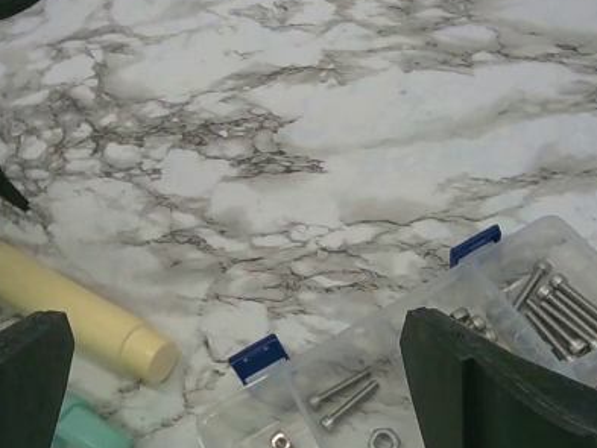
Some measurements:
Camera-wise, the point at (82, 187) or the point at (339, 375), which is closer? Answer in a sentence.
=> For the point at (82, 187) versus the point at (339, 375), closer to the camera is the point at (339, 375).
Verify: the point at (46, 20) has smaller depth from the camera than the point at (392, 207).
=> No.
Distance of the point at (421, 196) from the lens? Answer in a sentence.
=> Measured from the camera, the point at (421, 196) is 36.4 centimetres away.
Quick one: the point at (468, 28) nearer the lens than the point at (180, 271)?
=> No.
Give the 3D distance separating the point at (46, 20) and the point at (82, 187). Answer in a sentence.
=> The actual distance between the point at (46, 20) and the point at (82, 187) is close to 26.8 centimetres.
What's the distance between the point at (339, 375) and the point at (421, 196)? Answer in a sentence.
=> The real-world distance between the point at (339, 375) and the point at (421, 196) is approximately 12.2 centimetres.
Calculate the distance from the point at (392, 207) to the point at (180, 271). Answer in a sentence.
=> The actual distance between the point at (392, 207) and the point at (180, 271) is close to 13.8 centimetres.
